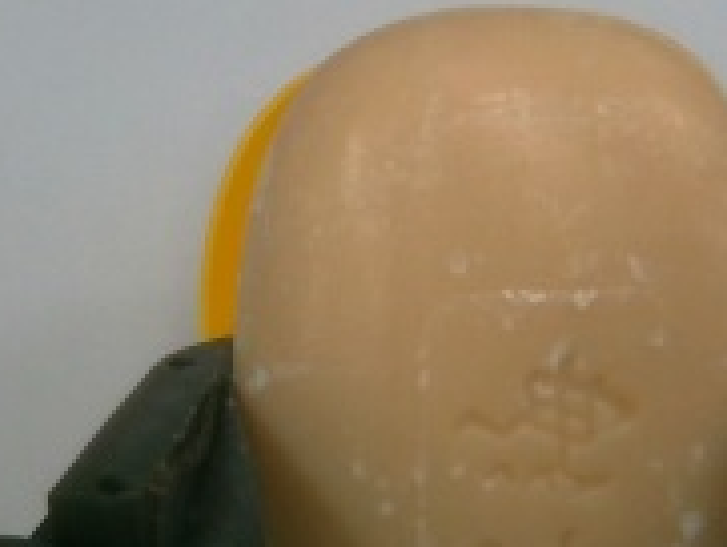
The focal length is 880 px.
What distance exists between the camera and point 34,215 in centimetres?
21.3

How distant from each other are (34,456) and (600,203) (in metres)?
0.153

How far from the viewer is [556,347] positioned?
0.077 meters

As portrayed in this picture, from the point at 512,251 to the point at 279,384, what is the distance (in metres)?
0.025

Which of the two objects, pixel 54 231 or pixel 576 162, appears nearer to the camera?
pixel 576 162

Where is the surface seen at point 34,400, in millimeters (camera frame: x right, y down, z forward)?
(-72, 28, 196)

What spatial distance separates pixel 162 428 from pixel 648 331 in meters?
0.045

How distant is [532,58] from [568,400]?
3.2cm

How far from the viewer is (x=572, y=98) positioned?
0.265 feet

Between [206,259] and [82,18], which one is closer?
[206,259]

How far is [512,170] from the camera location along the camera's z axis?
0.257 ft

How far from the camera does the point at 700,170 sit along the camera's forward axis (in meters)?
0.082

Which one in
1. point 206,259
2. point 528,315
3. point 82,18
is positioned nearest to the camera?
point 528,315

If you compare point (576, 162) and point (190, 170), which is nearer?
point (576, 162)

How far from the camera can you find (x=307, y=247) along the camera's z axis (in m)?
0.082

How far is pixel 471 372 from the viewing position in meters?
0.077

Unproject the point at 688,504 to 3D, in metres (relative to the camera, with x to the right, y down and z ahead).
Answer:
(0.031, 0.022, 0.079)

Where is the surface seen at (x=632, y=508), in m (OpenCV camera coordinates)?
(0.025, 0.022, 0.078)

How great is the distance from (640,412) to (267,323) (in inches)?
1.42

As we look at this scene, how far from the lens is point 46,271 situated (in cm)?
20.8

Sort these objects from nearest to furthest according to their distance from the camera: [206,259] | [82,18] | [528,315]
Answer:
[528,315] → [206,259] → [82,18]

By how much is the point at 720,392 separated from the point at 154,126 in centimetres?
17.3

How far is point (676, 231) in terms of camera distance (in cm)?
7.9
